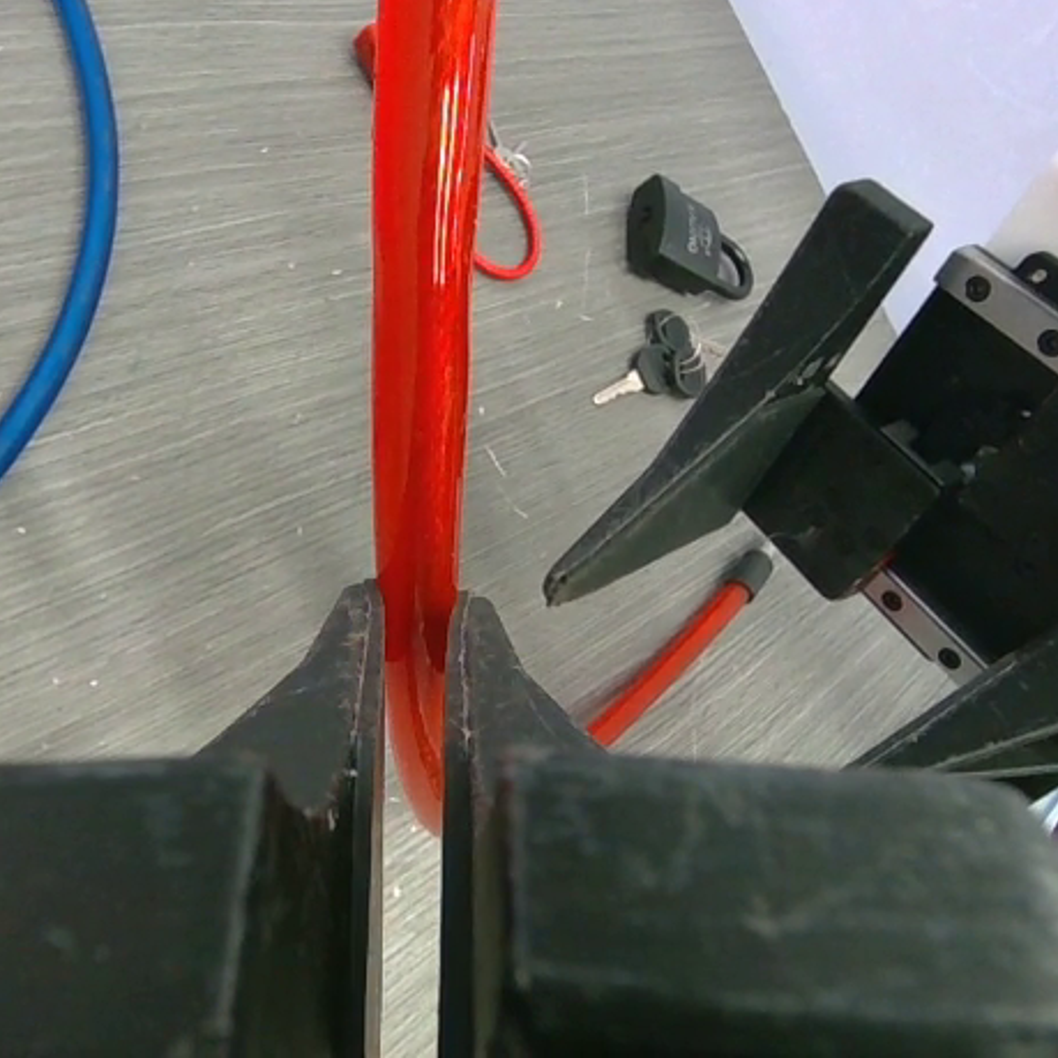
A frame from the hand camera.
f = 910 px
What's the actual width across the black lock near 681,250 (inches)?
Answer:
2.0 inches
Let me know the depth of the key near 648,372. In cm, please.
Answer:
48.1 centimeters
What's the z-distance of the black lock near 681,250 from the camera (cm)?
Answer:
49.4 centimeters
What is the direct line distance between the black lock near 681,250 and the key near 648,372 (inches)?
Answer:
2.9 inches
